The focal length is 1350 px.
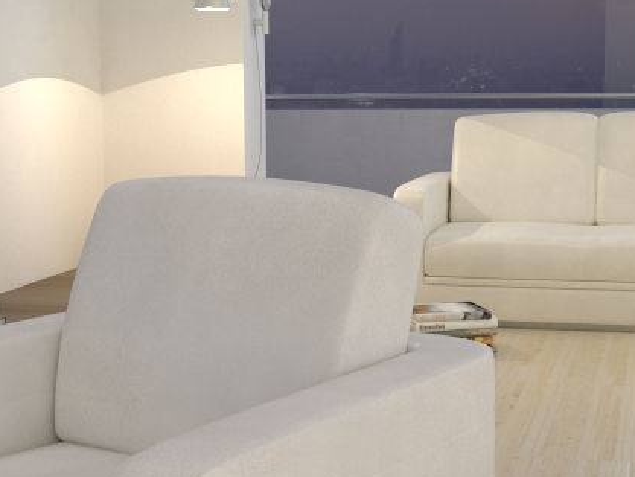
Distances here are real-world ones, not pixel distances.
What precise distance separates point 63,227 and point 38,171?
0.35 m

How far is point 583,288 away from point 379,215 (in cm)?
337

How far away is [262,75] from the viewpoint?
6.54 meters

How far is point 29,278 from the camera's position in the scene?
5.74 m

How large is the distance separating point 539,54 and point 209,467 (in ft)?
43.7

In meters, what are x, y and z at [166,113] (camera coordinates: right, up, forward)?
(-0.71, 0.59, 6.36)

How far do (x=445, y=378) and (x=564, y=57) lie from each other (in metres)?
13.0

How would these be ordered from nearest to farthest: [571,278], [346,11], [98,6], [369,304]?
[369,304] → [571,278] → [98,6] → [346,11]

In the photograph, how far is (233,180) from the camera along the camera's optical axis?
7.74 ft

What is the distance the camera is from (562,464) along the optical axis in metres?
3.61

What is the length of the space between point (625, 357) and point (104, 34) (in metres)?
2.94

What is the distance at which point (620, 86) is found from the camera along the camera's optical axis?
8350mm

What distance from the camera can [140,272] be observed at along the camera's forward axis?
239cm

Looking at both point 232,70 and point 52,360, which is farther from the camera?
point 232,70

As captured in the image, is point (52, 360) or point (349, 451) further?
point (52, 360)

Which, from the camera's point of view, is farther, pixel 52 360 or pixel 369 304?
pixel 52 360

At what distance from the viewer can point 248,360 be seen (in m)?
2.21

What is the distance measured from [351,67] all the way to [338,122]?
3711 millimetres

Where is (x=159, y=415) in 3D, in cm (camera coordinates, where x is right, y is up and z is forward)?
(-27, -30, 230)

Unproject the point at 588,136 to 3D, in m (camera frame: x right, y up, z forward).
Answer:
(1.20, 0.45, 5.98)

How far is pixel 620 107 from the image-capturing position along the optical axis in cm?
837

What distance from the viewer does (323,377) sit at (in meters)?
2.13

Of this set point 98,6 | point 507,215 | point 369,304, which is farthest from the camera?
point 98,6
